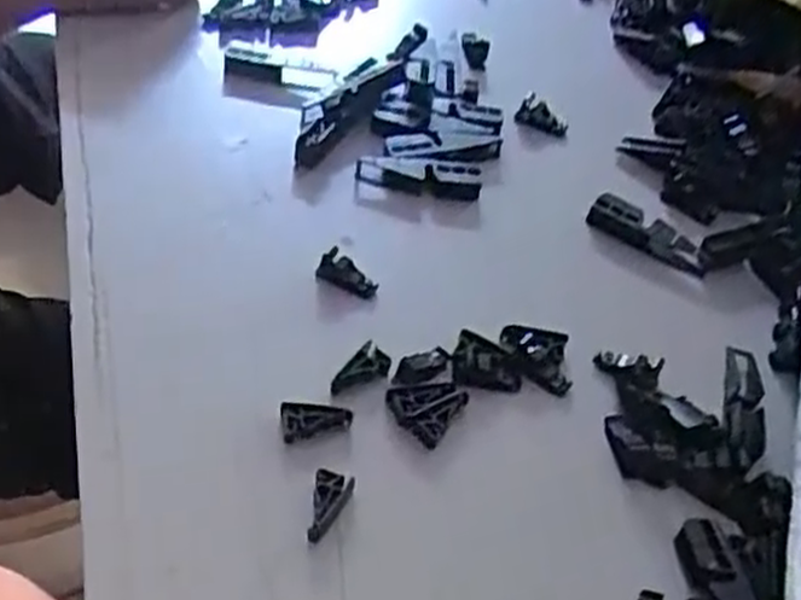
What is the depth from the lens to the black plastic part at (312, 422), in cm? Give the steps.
Opposite edges: (280, 420), (353, 420)
True span parallel to the image plane ≈ 3.0 cm
Apparent span = 353 - 280 = 73 px
Focal length ≈ 940 px
Distance = focal length · true span / apparent span = 940 · 3.0 / 73 = 38.6 cm
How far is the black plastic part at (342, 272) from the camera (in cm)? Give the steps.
Opposite edges: (319, 261), (377, 288)
True span parallel to the image plane ≈ 3.0 cm
Apparent span = √((377 - 319)² + (288 - 261)²) = 64 px
Distance = focal length · true span / apparent span = 940 · 3.0 / 64 = 44.1 cm
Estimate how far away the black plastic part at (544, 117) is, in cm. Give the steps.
Opposite edges: (519, 105), (566, 133)
True span parallel to the image plane ≈ 3.1 cm
Apparent span = √((566 - 519)² + (133 - 105)²) = 55 px
Distance = focal length · true span / apparent span = 940 · 3.1 / 55 = 53.0 cm
